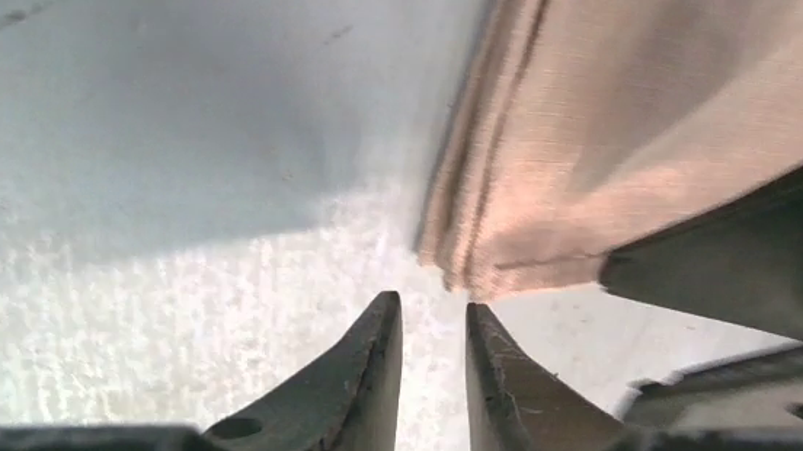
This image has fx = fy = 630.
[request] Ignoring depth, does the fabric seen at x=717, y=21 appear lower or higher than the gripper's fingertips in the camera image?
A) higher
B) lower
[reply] A) higher
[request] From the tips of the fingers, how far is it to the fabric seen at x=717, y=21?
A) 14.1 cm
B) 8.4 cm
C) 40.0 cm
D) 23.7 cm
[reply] A) 14.1 cm
